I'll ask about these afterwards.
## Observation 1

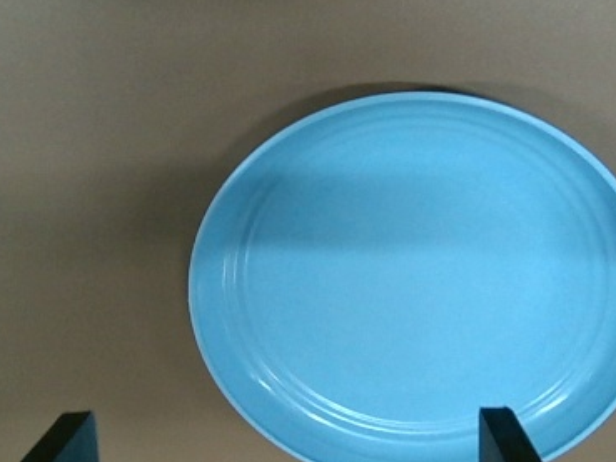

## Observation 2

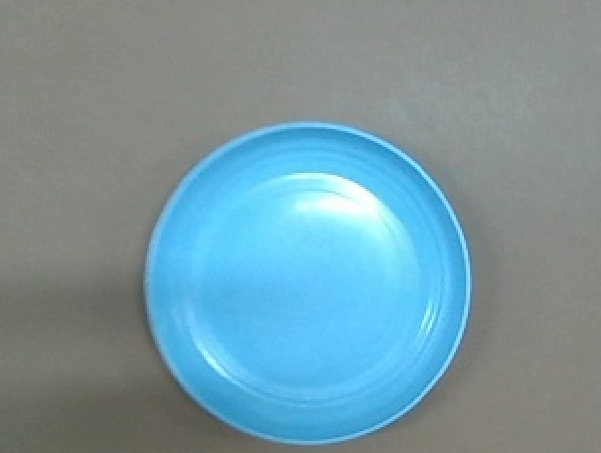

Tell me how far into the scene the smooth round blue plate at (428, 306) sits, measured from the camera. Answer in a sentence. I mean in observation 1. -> The camera is 29.3 centimetres from the smooth round blue plate at (428, 306).
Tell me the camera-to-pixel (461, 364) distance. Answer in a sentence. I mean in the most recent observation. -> That's 50.0 centimetres.
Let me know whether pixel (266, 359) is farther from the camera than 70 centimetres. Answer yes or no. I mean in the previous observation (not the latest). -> no
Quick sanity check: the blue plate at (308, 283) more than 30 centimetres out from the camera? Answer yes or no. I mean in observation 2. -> yes
